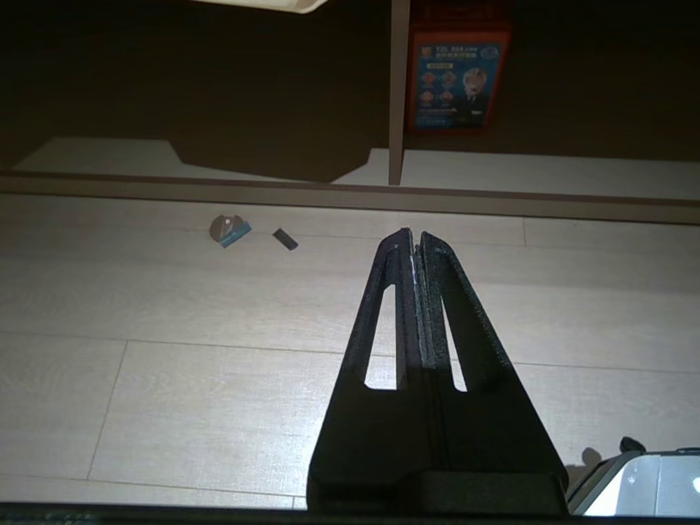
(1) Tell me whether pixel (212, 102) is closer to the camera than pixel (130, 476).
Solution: nope
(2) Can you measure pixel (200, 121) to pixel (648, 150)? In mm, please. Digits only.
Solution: 745
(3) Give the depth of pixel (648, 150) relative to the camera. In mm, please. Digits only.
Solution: 746
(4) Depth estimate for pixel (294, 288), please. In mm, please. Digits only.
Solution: 765
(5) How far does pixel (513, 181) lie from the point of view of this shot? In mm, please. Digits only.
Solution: 739
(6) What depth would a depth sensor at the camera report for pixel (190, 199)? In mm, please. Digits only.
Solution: 829
